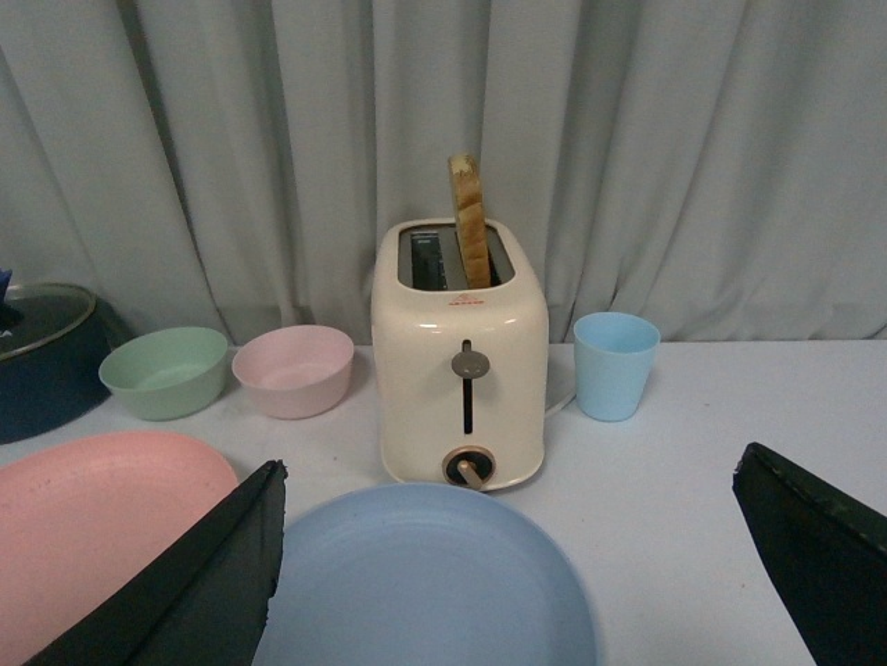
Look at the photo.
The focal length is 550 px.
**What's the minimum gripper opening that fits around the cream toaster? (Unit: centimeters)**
12.0

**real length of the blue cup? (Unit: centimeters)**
10.3

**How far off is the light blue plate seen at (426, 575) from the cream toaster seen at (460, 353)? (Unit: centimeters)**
15.3

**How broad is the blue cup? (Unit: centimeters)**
6.4

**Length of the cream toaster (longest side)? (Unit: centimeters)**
17.9

